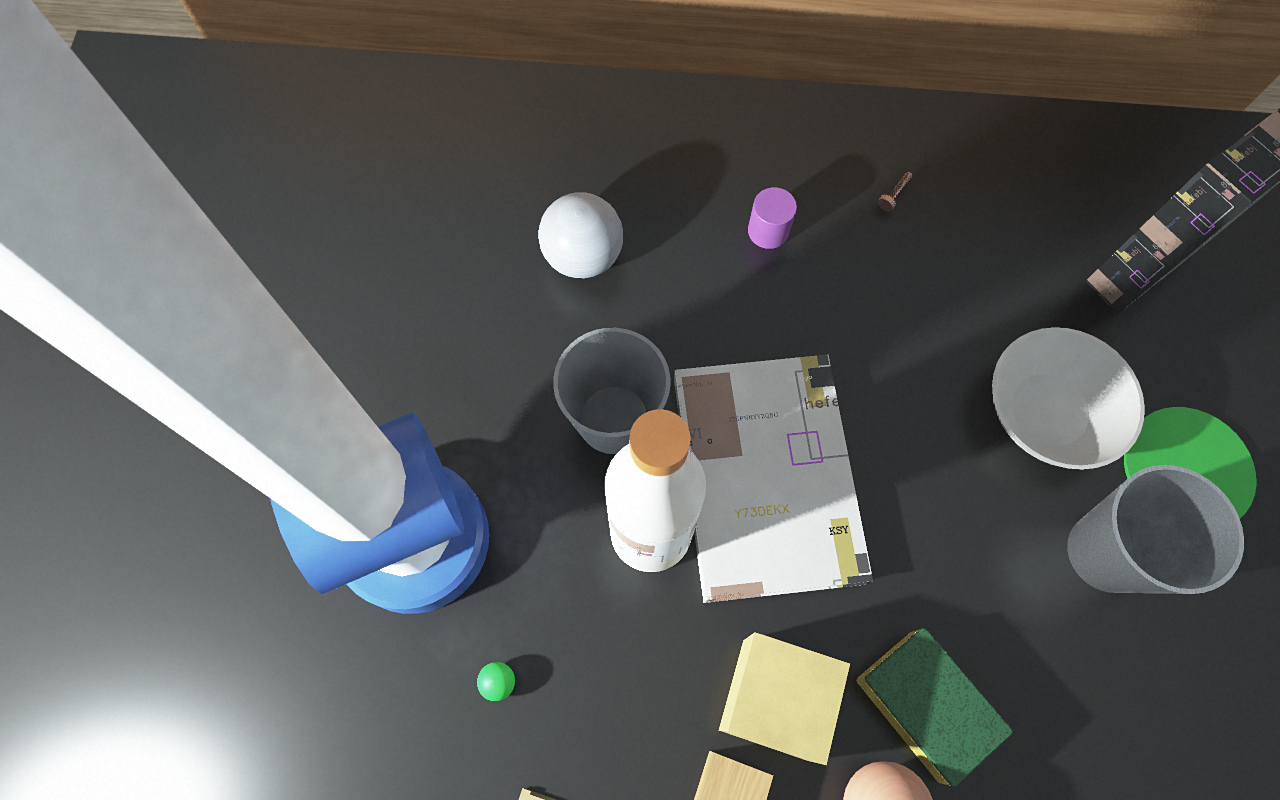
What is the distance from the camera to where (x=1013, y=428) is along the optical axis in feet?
2.206

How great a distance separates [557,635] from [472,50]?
2.320ft

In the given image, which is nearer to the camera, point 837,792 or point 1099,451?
point 837,792

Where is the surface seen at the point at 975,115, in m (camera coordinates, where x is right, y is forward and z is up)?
(0.296, 0.782, 0.251)

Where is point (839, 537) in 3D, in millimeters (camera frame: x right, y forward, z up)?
(143, 637, -99)

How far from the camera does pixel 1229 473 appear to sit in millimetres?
669

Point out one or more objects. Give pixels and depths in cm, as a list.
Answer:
- cup [610, 385]: 68.6 cm
- bottle [654, 493]: 47.9 cm

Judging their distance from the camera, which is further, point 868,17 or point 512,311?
point 868,17

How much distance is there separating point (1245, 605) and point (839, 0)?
66.3 cm

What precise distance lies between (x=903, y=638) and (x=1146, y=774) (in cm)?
18.0

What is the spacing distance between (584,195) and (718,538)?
27.9cm

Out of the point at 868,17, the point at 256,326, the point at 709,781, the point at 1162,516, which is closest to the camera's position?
the point at 256,326

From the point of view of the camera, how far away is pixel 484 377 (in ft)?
2.280

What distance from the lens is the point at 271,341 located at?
0.325 meters

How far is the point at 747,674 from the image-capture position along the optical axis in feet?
1.840

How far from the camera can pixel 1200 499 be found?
58.9cm

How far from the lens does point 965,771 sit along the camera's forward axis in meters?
0.573

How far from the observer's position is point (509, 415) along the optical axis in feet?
2.245
